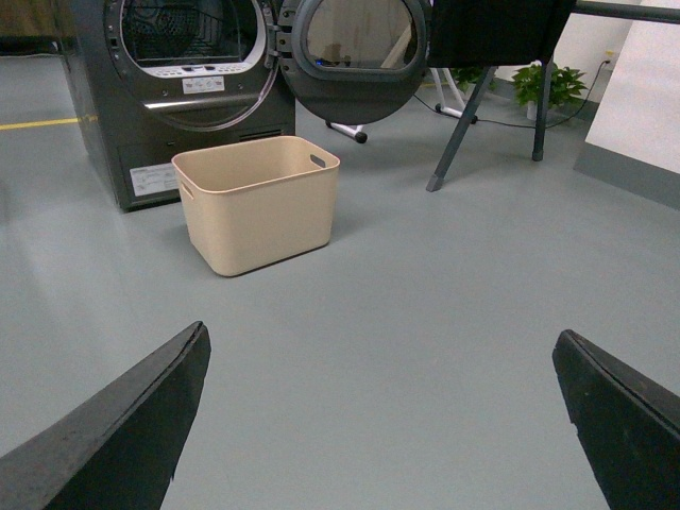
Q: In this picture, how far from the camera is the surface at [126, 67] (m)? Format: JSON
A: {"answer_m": 1.038}
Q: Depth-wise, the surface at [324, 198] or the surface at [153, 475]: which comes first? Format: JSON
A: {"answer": "surface at [153, 475]"}
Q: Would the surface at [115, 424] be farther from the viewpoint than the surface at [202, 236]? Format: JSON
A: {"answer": false}
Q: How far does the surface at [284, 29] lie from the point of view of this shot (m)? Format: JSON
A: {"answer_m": 1.153}
